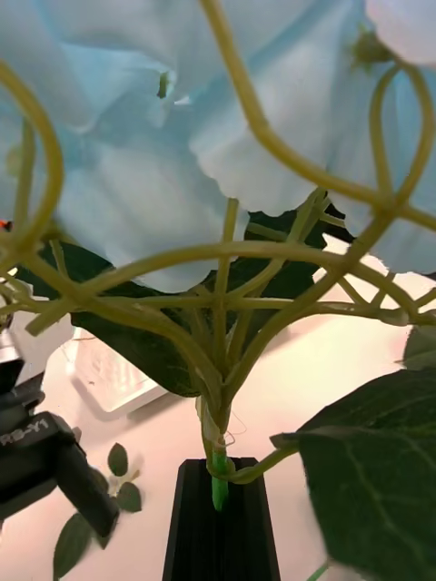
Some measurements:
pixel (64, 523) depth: 46.5 centimetres
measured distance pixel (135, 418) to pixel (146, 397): 4.7 centimetres
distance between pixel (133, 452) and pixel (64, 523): 11.9 centimetres
